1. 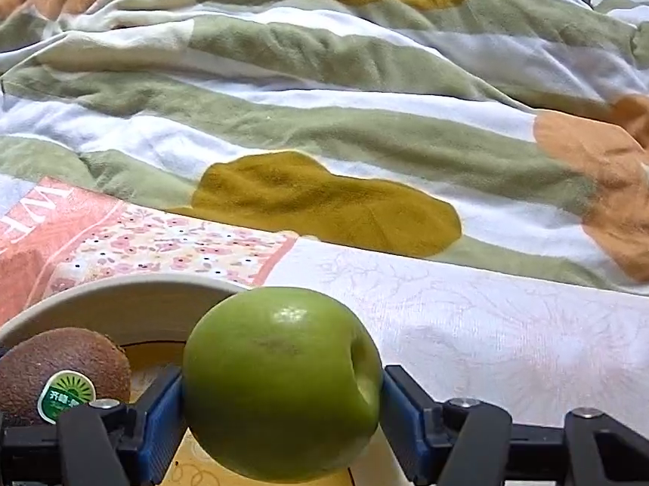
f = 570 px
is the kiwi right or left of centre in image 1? left
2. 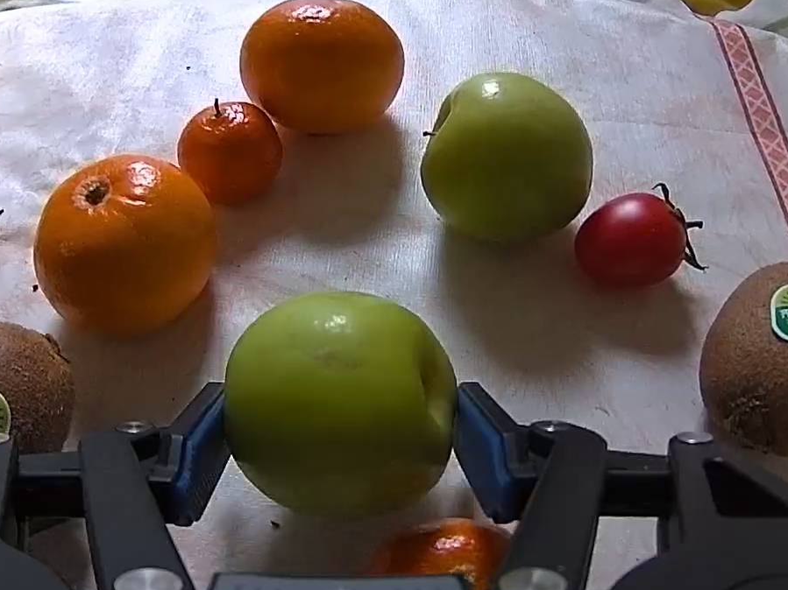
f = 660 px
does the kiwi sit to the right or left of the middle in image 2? right
